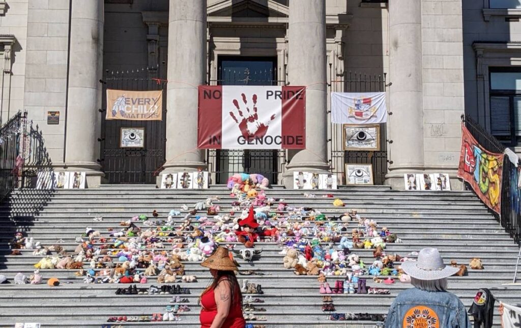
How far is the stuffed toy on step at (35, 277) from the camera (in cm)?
1389.1
